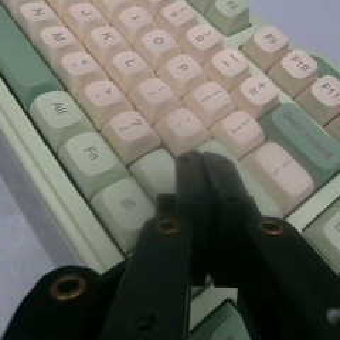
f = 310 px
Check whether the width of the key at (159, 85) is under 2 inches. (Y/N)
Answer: Y
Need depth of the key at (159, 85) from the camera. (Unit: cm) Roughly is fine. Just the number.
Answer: 13
